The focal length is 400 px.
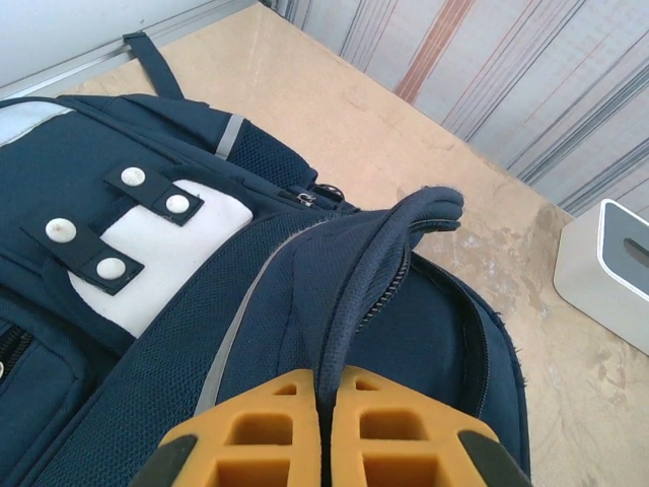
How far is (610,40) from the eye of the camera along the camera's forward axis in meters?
0.438

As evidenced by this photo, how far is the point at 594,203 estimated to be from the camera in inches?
22.17

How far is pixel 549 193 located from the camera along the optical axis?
0.587 meters

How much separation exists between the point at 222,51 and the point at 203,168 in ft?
0.892

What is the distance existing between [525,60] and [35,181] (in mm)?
536

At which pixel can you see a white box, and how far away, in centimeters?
(608, 269), 38.6 centimeters

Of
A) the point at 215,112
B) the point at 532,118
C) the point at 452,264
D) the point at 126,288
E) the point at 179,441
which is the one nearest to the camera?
the point at 179,441

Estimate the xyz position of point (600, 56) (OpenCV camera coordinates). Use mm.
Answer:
(324, -213, 452)

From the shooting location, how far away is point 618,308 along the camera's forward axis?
1.316 feet

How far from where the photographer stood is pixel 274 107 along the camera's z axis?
44.7 centimetres

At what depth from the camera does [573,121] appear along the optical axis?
510 mm

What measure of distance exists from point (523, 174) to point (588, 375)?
31.1 cm

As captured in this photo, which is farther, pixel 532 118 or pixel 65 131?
pixel 532 118

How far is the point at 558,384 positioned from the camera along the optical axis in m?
0.370

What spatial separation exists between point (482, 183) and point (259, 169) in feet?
1.009

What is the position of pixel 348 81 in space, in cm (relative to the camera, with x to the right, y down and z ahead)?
(3.7, -20.8, 51.5)

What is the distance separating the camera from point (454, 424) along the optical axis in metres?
0.065

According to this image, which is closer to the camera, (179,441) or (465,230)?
(179,441)
